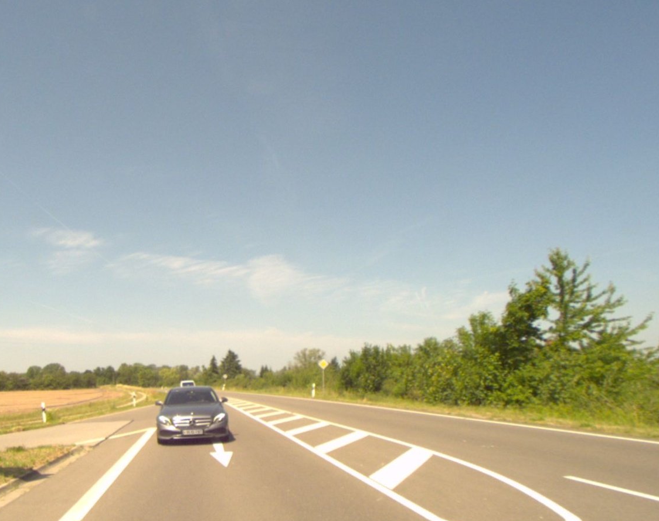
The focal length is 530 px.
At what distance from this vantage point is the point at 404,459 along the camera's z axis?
10454 millimetres

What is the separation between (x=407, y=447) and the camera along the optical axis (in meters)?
12.1

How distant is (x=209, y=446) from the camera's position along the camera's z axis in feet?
42.1

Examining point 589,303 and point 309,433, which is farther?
point 589,303

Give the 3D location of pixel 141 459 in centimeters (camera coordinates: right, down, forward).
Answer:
(-407, 425, 1064)

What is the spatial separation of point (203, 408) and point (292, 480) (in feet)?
22.5

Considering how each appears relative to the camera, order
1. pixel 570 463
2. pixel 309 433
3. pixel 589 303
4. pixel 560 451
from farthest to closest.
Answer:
pixel 589 303 → pixel 309 433 → pixel 560 451 → pixel 570 463

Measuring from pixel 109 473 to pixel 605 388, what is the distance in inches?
841

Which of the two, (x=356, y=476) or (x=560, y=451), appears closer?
(x=356, y=476)

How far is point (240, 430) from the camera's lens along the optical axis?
16.6 m

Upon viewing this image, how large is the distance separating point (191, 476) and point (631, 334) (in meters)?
22.1

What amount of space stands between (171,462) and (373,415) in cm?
1272

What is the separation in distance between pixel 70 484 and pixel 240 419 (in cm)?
1353

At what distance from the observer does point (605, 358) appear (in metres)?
24.8

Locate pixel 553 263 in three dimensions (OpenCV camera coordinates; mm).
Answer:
(9385, 507, 27880)

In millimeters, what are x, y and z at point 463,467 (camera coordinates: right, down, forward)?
(2233, 3548, 9535)

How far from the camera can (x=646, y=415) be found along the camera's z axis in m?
18.1

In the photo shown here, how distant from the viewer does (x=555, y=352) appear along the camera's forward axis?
2630 centimetres

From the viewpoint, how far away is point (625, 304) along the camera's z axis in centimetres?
2621

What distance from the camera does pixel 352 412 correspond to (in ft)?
76.8

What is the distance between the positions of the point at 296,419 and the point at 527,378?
10.5 meters

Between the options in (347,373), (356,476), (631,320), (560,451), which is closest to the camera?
(356,476)

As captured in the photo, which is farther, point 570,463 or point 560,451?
point 560,451
